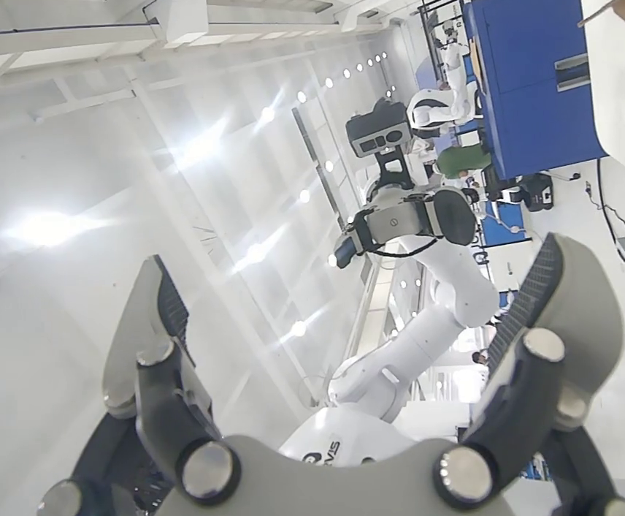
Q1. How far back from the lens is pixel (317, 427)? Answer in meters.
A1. 0.559 m.

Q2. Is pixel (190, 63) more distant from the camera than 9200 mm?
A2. No.

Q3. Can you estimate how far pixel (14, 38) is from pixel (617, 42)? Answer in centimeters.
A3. 462.0 cm.

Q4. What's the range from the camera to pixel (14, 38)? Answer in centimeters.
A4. 316.0 cm.

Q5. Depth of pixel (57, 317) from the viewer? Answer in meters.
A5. 3.587 m.

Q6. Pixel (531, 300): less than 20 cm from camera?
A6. Yes.

